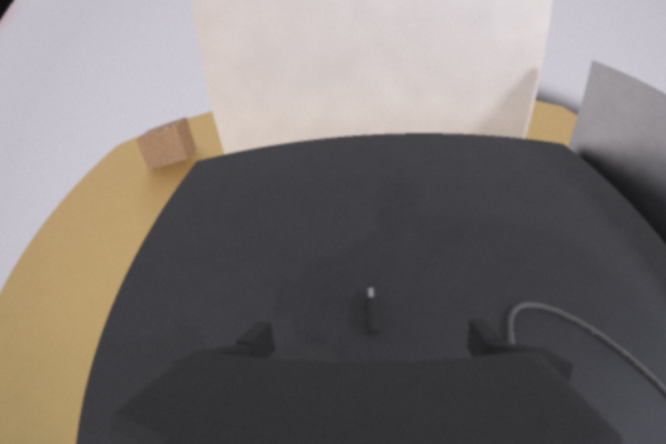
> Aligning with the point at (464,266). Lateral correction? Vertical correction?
Right: 8.1 centimeters, then up: 1.7 centimeters
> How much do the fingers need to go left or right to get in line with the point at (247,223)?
Left: 14.7 centimeters
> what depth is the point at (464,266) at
24.4 centimeters
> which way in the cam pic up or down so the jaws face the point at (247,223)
Up
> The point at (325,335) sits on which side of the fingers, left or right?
Left
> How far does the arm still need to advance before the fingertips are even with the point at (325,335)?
5.7 centimeters
